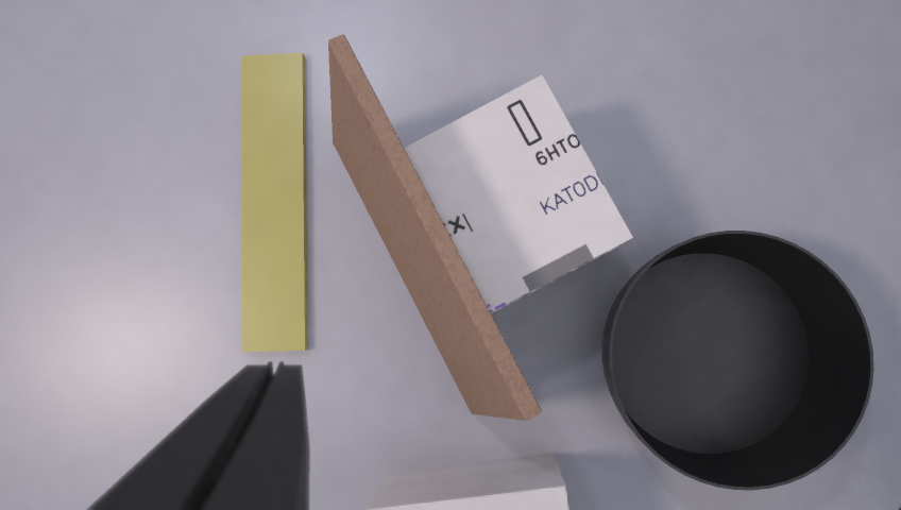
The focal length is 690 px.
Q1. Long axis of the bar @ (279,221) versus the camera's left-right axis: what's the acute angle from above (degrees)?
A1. 88°

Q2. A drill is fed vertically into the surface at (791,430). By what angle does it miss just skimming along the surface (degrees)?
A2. 8°

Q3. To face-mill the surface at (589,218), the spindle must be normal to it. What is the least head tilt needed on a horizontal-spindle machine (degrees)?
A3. 90°

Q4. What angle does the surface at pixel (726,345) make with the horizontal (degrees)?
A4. 0°

